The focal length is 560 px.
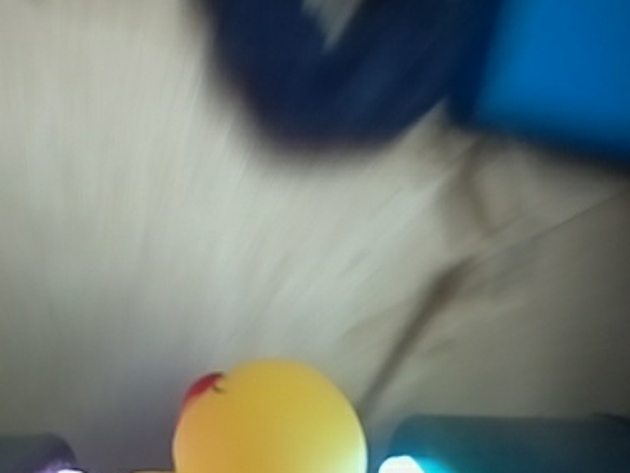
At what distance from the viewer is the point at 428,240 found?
0.377 ft

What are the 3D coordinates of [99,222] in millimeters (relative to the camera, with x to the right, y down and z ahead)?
(-38, -3, 96)

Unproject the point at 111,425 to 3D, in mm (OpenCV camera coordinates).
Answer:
(-37, 35, 96)

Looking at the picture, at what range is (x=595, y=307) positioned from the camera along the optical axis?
0.122 meters

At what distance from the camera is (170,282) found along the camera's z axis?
10.0 centimetres

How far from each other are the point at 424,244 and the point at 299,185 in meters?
0.028

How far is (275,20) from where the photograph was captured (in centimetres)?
10.5

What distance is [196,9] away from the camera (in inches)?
3.99

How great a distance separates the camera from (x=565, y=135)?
106 mm

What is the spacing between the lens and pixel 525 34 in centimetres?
10.0

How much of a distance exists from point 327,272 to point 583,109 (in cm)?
5.3

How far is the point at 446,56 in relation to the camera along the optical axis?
4.38 inches

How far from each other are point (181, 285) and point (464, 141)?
0.061 meters

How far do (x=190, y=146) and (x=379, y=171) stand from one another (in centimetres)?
3.7

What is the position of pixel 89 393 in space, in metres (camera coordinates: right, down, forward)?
(-0.041, 0.029, 0.095)

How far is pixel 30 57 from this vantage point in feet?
0.301

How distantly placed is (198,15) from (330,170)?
38 millimetres

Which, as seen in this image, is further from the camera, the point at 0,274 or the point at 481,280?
the point at 481,280

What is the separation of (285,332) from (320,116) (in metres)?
0.042
